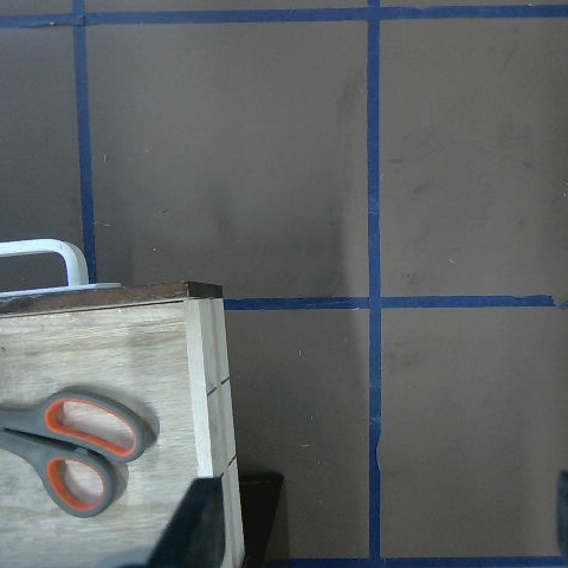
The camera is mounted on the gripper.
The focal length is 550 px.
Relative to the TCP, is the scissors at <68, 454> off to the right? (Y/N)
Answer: N
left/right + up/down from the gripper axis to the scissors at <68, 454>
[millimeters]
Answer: Left: 194 mm, down: 72 mm
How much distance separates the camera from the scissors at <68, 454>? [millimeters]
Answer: Approx. 355 mm
